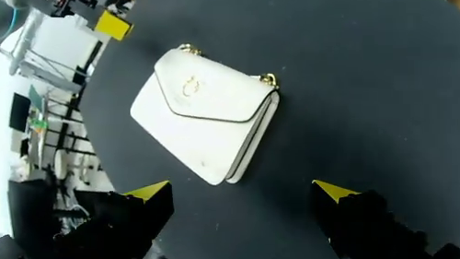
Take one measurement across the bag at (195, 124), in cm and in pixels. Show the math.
Real size ≈ 13.1 cm
Endpoints: (178, 159), (224, 66)
Apparent size = √((224 − 178)² + (159 − 66)²) = 104 px
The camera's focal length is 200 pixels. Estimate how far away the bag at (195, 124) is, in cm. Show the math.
Depth = focal length × real size ÷ apparent size = 200 × 13.1 ÷ 104 = 25.2 cm
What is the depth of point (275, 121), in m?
0.256
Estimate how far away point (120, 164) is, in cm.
36.3
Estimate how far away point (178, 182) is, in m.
0.290
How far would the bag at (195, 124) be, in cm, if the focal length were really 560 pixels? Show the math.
Depth = focal length × real size ÷ apparent size = 560 × 13.1 ÷ 104 = 70.5 cm
